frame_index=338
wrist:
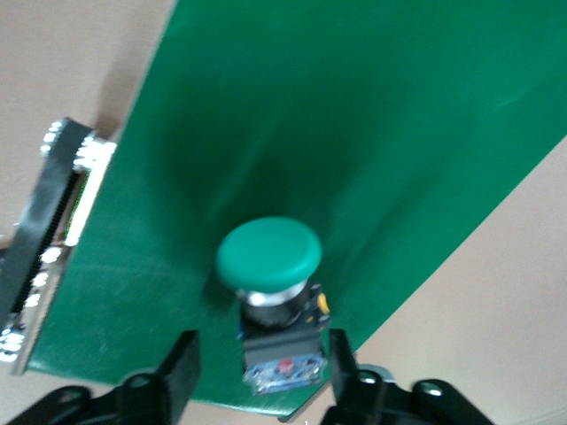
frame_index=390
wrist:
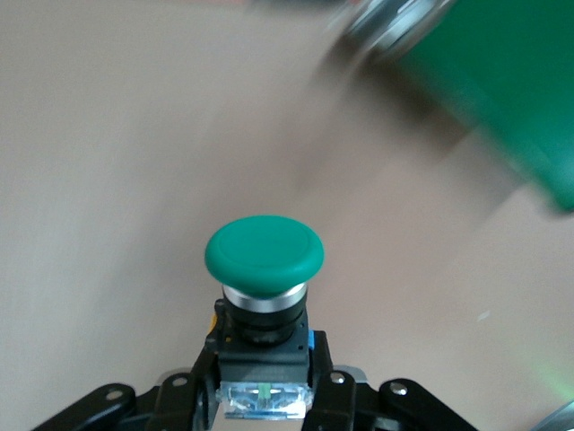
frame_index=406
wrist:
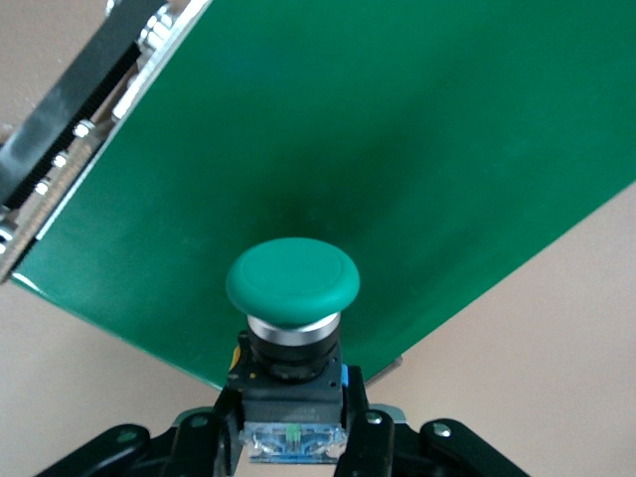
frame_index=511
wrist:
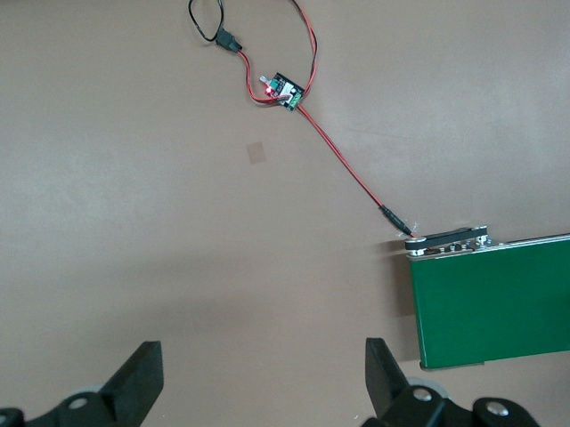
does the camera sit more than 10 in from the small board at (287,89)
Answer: yes
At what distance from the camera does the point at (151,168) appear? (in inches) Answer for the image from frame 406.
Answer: 5.1
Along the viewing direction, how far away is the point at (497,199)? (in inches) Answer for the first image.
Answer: 5.7
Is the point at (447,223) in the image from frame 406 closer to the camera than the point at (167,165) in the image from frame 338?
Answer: no
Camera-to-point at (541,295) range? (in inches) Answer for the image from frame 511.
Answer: 17.6
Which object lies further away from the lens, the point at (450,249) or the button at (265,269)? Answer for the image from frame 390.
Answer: point at (450,249)
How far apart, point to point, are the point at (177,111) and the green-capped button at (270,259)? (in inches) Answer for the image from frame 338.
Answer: 2.3
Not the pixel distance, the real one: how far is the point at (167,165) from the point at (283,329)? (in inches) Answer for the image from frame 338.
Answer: 3.0
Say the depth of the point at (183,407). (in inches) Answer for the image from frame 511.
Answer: 21.3
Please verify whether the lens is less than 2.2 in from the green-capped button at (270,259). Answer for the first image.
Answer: no
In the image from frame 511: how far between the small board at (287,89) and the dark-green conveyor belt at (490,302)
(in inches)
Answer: 15.8
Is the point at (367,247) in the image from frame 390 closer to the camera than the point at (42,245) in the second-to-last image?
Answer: no
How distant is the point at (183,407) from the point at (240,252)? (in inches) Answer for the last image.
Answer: 10.5
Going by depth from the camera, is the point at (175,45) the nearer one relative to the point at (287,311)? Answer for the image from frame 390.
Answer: no
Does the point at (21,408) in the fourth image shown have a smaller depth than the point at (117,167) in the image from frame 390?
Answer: no
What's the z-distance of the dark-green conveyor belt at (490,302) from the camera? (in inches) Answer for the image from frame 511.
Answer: 17.7
